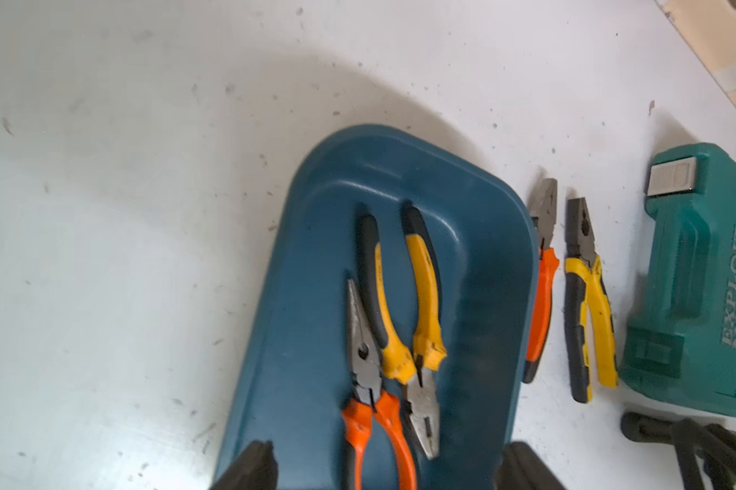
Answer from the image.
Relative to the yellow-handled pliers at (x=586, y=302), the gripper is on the left.
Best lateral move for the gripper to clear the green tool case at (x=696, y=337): left.
